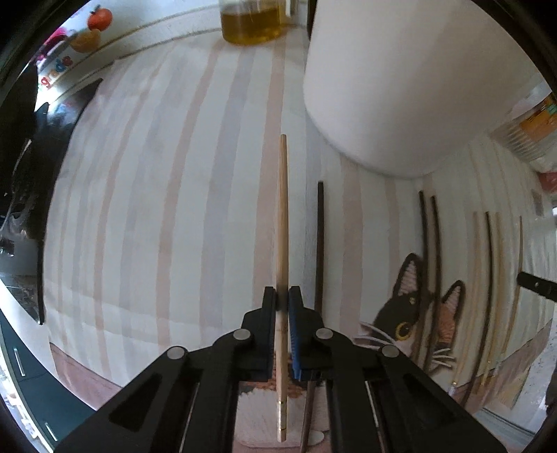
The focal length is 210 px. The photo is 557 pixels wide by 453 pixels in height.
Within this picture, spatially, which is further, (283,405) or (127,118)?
(127,118)

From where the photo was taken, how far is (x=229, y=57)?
181mm

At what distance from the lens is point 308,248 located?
0.15m

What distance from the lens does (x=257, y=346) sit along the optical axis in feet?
0.23

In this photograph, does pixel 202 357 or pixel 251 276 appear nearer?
pixel 202 357

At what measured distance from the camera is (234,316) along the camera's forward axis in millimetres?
141

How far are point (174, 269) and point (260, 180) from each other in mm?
94

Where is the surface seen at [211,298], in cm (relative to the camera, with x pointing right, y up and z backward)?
(-5.0, -4.3, -14.2)

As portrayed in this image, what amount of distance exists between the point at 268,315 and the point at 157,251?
0.11 m

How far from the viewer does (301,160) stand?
16.3 cm

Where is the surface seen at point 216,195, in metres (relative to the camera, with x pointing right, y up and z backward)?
(-0.050, 0.032, -0.154)

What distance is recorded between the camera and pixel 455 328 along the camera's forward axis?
184mm

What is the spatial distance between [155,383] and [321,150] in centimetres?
18.2

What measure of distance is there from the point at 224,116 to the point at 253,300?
15.9 centimetres

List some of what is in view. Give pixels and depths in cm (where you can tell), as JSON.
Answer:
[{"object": "white container", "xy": [400, 87]}, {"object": "striped bench", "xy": [167, 195], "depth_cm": 15.3}]

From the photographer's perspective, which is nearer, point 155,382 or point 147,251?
point 155,382

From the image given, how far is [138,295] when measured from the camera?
14.0cm

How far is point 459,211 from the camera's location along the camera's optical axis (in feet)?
0.72
